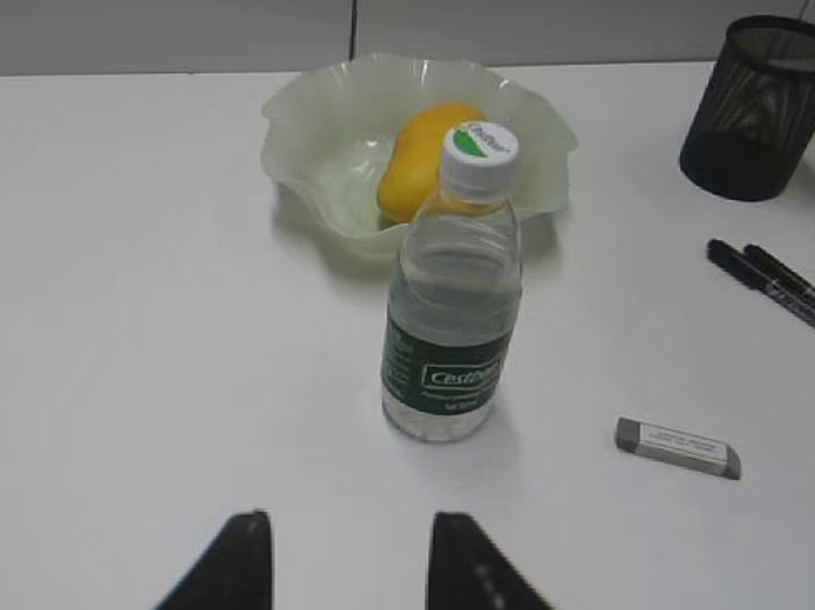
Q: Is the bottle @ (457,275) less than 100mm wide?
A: yes
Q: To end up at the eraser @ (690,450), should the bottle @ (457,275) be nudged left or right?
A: right
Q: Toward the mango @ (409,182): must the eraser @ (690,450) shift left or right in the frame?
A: left
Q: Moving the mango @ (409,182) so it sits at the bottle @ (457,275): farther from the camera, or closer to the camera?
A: closer
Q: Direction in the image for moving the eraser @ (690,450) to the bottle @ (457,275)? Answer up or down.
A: up
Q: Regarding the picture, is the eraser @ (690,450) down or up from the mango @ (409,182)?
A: down
